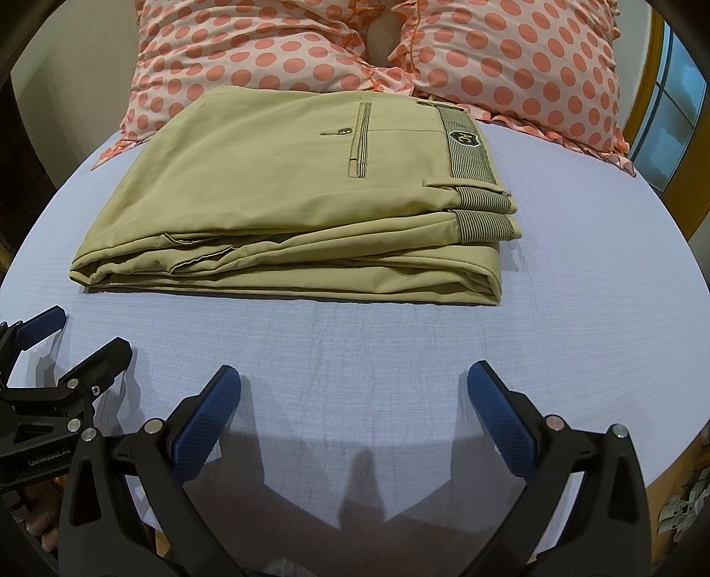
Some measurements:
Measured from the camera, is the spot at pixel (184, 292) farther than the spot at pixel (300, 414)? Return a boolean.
true
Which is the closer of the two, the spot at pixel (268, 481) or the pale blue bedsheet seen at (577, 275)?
That's the spot at pixel (268, 481).
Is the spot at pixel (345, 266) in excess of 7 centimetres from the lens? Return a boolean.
true
